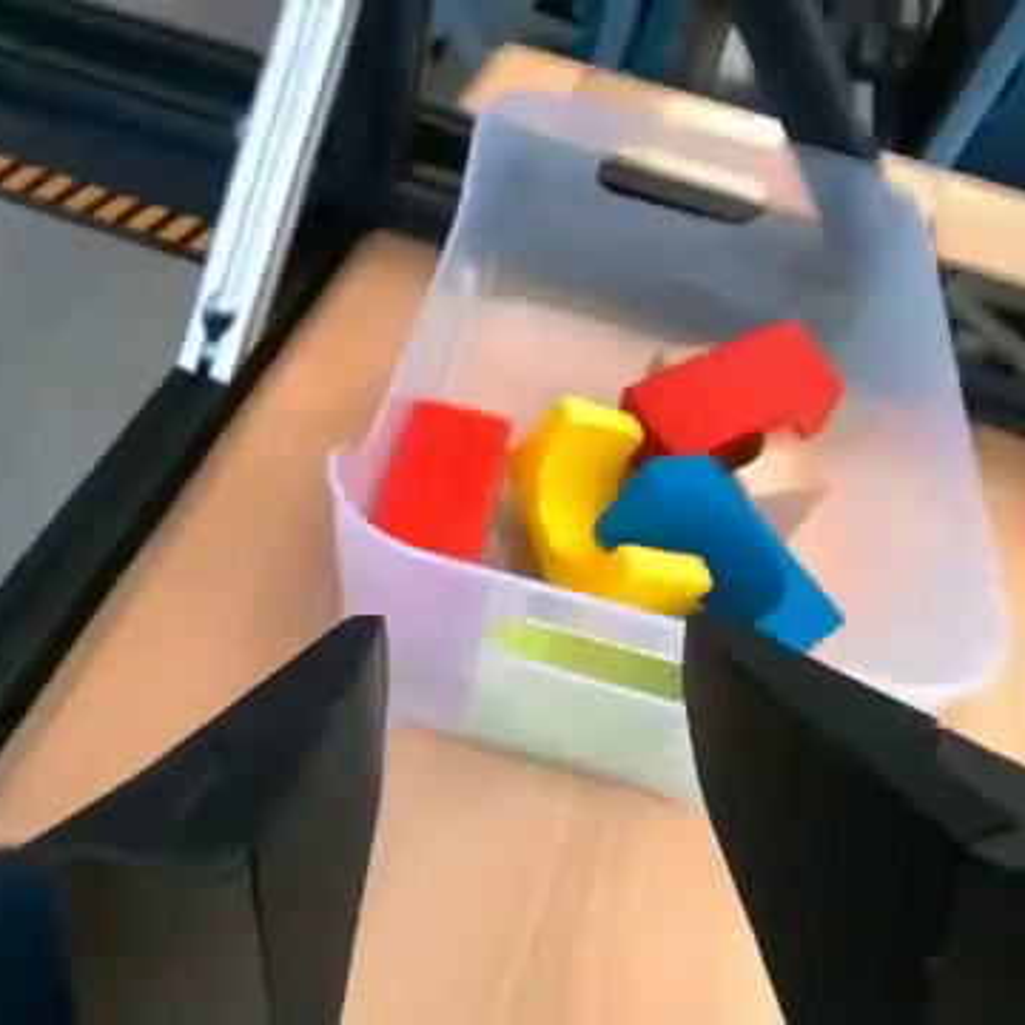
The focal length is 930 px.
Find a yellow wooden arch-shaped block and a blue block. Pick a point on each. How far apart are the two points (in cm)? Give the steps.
Yellow wooden arch-shaped block: at (570, 456), depth ~ 25.8 cm
Blue block: at (679, 511), depth ~ 24.5 cm
Difference across the image ~ 3.1 cm
Depth difference = 25.8 - 24.5 = 1.3 cm
Total distance = sqrt(difference across the image**2 + depth difference**2) = sqrt(3.1**2 + 1.3**2) = 3.4 cm
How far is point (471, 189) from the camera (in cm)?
28.5
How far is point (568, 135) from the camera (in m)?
0.297
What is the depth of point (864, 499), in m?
0.248
